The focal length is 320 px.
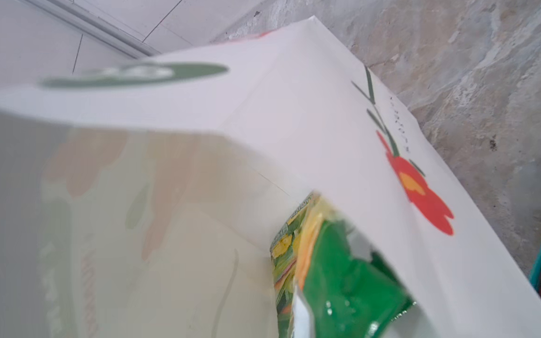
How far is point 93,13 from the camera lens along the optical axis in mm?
665

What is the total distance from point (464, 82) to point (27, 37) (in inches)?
27.44

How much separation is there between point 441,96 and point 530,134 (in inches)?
2.98

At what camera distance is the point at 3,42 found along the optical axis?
0.605m

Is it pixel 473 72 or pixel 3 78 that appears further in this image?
pixel 3 78

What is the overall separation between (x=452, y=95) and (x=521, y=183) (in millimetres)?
88

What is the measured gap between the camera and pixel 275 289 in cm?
29.3

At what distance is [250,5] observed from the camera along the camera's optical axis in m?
0.567

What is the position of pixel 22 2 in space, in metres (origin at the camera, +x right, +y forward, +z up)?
(-0.413, 0.625, 0.259)

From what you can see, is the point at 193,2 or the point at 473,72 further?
the point at 193,2

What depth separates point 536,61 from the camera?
21.5 cm

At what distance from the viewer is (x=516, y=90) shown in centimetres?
21.9

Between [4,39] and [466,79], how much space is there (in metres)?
0.703

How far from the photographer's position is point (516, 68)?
0.732 ft

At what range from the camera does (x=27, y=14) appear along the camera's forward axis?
0.628 m

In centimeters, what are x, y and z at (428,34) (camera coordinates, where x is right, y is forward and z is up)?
(14.6, 28.8, 11.3)

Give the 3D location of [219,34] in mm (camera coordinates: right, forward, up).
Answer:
(-92, 645, 232)

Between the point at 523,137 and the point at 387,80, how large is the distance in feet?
0.438

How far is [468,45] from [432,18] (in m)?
0.049

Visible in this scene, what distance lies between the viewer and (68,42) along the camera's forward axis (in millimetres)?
662
